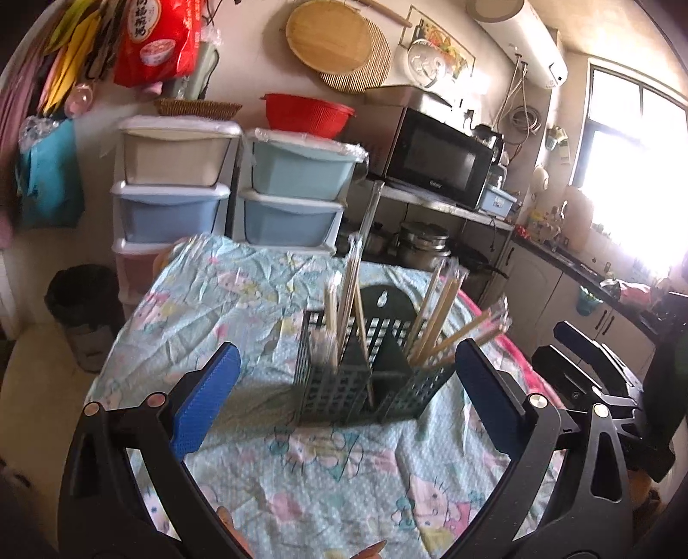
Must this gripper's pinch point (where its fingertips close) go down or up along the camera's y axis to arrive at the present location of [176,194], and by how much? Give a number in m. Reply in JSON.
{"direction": "up", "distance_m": 0.231}

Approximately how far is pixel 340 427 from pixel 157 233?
0.65m

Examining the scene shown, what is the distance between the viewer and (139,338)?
291mm

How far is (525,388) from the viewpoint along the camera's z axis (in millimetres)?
400

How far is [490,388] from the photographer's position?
7.6 centimetres

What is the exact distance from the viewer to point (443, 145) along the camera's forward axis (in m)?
0.78

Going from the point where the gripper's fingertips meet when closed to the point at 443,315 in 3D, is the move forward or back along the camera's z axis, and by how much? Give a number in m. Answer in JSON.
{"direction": "forward", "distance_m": 0.153}

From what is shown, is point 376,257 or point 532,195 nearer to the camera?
point 376,257

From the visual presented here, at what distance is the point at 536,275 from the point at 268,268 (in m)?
1.55

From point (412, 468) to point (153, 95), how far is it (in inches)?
43.88

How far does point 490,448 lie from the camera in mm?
276

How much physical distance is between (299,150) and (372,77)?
0.64 metres

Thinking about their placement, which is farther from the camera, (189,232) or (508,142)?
(508,142)

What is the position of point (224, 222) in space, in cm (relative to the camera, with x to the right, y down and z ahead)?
(-35.0, -15.1, 71.7)

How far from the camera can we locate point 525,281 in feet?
4.55

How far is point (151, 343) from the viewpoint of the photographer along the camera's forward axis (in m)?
0.29

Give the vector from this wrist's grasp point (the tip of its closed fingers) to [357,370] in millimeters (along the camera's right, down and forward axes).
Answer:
(14, 58, 113)

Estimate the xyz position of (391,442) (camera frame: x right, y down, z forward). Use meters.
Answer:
(0.059, 0.205, 0.272)

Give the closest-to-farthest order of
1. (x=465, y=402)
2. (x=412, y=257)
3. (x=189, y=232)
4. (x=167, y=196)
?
(x=465, y=402), (x=167, y=196), (x=189, y=232), (x=412, y=257)

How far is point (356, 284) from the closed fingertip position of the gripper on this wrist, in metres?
0.14

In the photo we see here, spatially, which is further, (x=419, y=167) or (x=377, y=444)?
(x=419, y=167)

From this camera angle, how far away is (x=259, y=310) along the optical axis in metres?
0.44

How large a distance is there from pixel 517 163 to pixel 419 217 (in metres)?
0.96

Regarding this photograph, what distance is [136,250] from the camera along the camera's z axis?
0.55 meters

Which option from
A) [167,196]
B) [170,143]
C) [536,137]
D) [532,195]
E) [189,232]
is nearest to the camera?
[170,143]

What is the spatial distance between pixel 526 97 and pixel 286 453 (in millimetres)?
2338

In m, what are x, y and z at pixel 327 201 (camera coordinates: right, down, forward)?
(-0.049, -0.219, 0.777)
